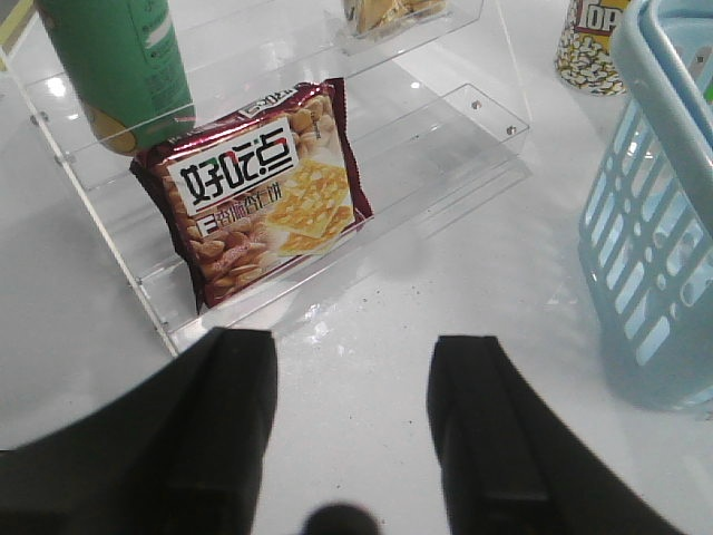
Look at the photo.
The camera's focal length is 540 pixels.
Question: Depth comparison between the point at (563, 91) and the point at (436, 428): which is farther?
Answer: the point at (563, 91)

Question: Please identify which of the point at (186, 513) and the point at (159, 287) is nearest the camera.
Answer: the point at (186, 513)

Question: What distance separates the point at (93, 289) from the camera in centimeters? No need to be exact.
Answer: about 41 centimeters

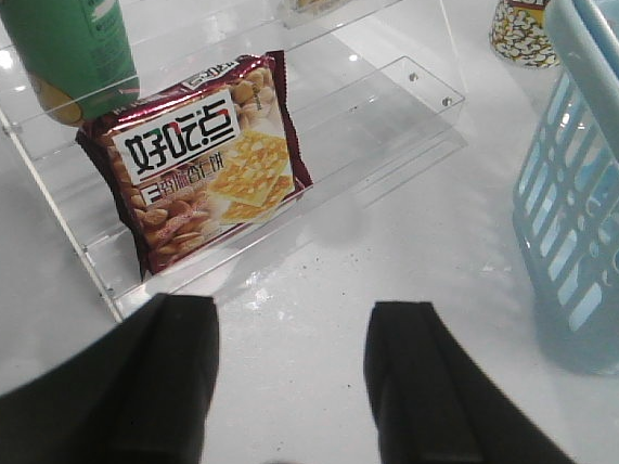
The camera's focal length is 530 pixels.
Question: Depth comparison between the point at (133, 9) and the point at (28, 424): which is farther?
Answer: the point at (133, 9)

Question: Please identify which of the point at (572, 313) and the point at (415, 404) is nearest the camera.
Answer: the point at (415, 404)

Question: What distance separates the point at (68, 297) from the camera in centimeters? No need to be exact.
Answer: about 38 centimeters

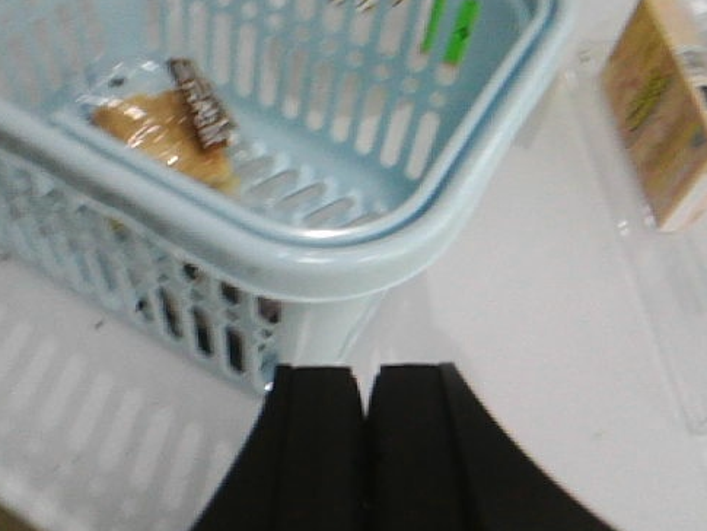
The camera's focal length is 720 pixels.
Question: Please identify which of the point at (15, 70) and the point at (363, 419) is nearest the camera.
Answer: the point at (363, 419)

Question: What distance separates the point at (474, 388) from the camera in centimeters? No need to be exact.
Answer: about 42 centimeters

